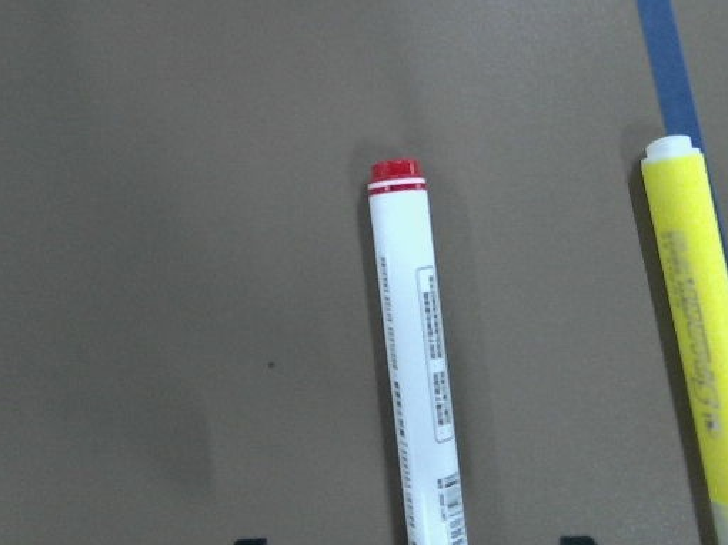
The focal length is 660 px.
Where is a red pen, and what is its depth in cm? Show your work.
Position in the image: (414, 364)
Endpoints: (387, 358), (445, 351)
Apparent span = sqrt((445 - 387)**2 + (358 - 351)**2) = 58 px
Physical span ~ 1.5 cm
Depth = focal length * physical span / apparent span = 660 * 1.5 / 58 = 17.1 cm
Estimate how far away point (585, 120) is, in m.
0.187
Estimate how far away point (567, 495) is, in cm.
18.1
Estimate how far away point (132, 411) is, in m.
0.179
